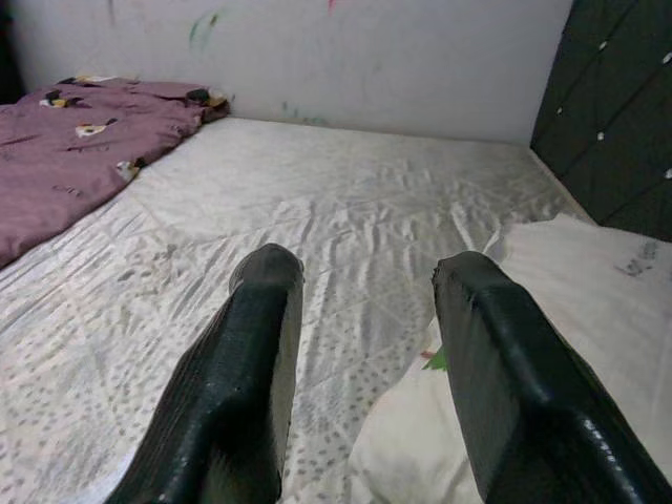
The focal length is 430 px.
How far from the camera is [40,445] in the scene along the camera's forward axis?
45.0 cm

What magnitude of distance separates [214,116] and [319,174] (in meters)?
0.555

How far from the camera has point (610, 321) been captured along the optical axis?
1.384ft

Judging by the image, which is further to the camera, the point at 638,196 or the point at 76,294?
the point at 638,196

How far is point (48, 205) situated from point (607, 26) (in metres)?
1.296

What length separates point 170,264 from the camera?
73.5 cm

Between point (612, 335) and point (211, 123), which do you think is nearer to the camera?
point (612, 335)

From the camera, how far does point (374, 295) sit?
0.698m

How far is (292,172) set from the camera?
1108 millimetres

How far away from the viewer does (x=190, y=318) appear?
0.622m

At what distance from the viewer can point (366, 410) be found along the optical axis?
51.0 centimetres

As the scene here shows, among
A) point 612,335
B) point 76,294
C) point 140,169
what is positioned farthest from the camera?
point 140,169

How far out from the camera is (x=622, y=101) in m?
0.916

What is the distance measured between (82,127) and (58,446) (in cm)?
103.5

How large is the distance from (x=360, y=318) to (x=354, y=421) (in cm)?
18.0

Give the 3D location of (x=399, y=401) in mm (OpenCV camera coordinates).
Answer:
(62, 146, 409)

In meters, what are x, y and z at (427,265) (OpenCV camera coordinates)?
(0.171, 0.029, 0.784)

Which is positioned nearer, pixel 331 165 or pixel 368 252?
pixel 368 252

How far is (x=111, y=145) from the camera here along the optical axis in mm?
1114

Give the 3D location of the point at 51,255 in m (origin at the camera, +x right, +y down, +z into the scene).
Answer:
(-0.487, 0.011, 0.736)

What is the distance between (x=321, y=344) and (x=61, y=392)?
320 mm

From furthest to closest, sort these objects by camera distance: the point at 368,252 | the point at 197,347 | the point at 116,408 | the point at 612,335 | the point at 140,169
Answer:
1. the point at 140,169
2. the point at 368,252
3. the point at 116,408
4. the point at 612,335
5. the point at 197,347

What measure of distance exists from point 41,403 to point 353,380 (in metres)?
0.364
